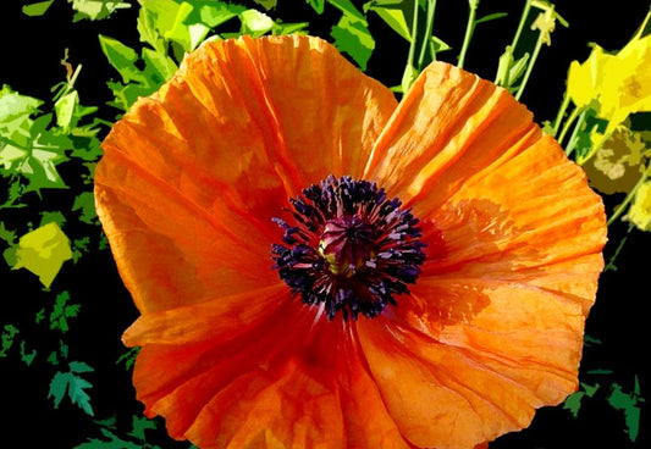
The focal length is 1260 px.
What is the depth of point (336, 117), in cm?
29.9
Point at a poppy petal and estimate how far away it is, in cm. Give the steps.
Position in the image: (227, 162)
Opposite edges: (117, 265), (340, 55)
Size in the image = sqrt((340 - 117)^2 + (265 - 55)^2) = 306 px
Actual size: about 6.9 cm
Distance = focal length * actual size / size in the image = 1260 * 6.9 / 306 = 28.4 cm
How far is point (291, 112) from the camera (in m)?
0.295
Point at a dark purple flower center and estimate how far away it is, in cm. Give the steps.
Position in the image: (348, 248)
Opposite edges: (274, 220), (419, 266)
Size in the image = sqrt((419 - 274)^2 + (266 - 220)^2) = 152 px
Actual size: about 3.6 cm
Distance = focal length * actual size / size in the image = 1260 * 3.6 / 152 = 29.8 cm
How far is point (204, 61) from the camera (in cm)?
28.0
